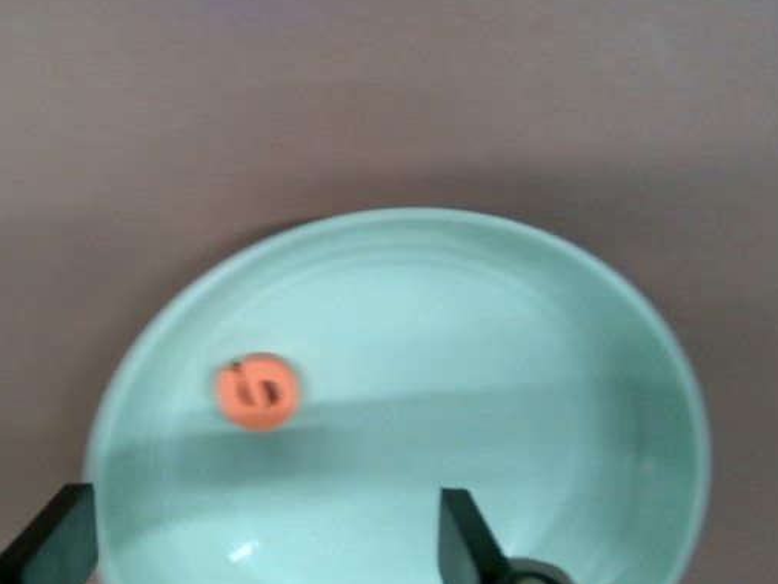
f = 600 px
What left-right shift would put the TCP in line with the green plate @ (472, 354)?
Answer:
Looks like 0.07 m right.
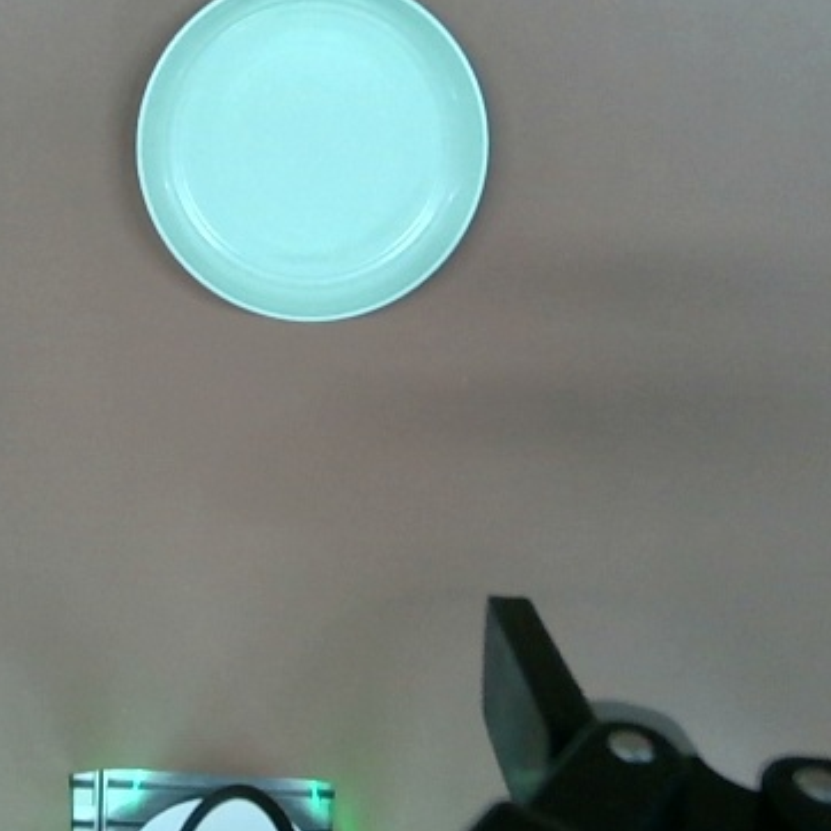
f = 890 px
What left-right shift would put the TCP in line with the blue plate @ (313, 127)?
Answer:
Looks like 0.03 m right.
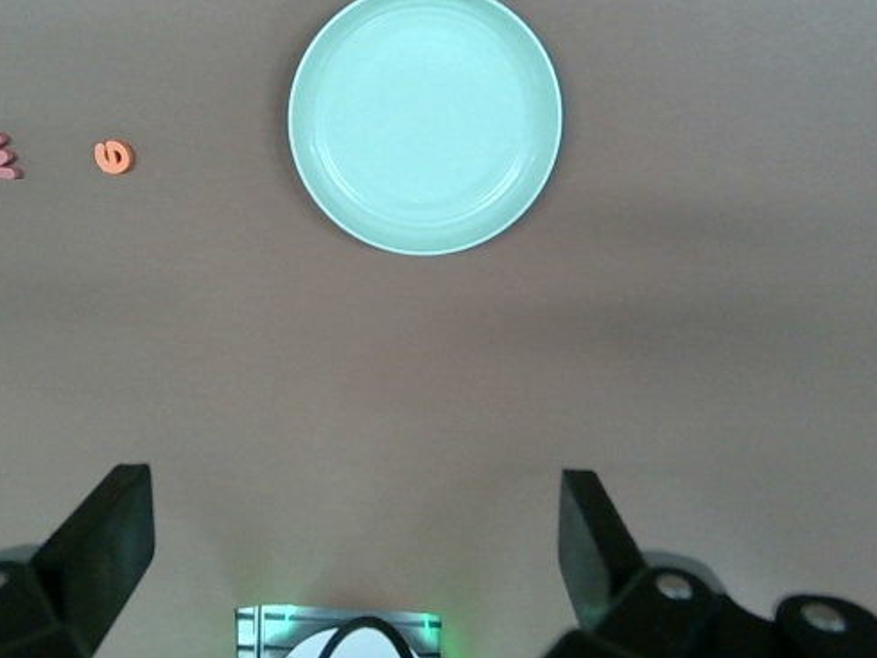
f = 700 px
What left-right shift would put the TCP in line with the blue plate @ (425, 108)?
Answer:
Looks like 0.03 m right.
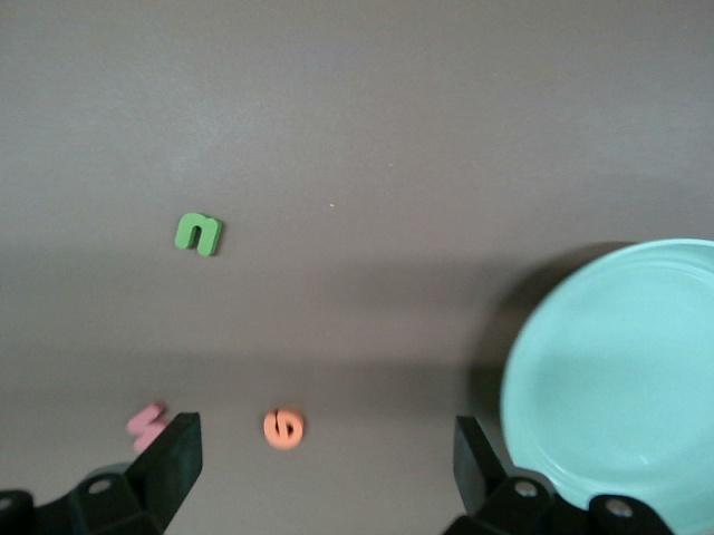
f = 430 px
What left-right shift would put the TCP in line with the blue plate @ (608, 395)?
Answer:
Looks like 0.18 m right.
